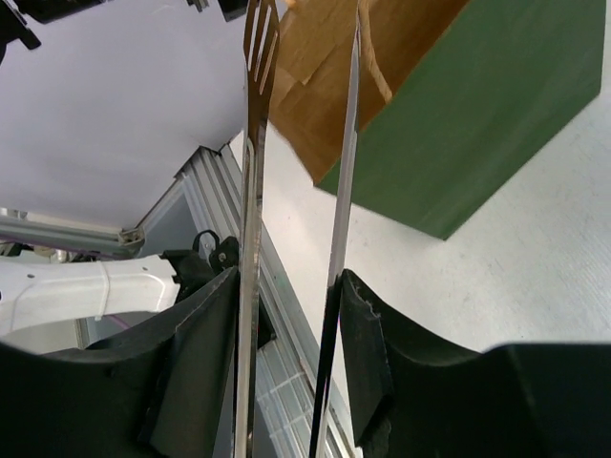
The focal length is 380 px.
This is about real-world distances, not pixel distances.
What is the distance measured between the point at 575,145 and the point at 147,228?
30.54 inches

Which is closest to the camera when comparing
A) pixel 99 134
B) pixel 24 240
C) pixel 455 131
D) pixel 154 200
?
pixel 455 131

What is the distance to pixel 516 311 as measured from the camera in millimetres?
383

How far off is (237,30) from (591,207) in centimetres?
53.0

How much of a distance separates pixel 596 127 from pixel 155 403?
457mm

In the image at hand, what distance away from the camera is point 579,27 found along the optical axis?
0.253 m

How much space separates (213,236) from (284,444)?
13.25 inches

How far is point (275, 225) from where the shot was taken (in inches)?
23.72

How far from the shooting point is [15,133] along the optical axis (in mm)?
559

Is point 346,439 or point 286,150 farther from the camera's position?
point 286,150

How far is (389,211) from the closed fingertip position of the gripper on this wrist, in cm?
15.4

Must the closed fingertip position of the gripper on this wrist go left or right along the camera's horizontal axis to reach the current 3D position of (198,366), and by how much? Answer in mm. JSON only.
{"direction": "left", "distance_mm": 20}

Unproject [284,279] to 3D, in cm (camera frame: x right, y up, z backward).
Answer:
(-3.3, -6.8, -57.6)

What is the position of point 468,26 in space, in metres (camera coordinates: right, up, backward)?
(0.081, 0.105, -0.185)

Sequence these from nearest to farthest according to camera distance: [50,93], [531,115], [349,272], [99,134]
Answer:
[349,272], [531,115], [50,93], [99,134]

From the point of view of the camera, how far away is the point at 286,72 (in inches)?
10.82

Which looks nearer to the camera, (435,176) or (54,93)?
(435,176)

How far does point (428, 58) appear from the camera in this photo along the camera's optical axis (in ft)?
0.605

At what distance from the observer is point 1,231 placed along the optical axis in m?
0.657

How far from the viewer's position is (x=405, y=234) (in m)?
0.469

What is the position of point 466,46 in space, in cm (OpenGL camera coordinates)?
(8.4, 9.9, -19.5)

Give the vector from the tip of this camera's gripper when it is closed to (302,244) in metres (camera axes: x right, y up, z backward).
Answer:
(0.001, 0.001, -0.414)

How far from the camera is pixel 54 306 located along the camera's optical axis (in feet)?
1.314

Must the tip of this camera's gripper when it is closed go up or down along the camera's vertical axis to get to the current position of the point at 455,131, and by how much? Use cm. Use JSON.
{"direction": "up", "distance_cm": 8.6}

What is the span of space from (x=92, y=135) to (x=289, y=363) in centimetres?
49.0

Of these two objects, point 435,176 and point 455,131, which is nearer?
point 455,131

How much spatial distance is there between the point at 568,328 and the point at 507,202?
0.454 ft
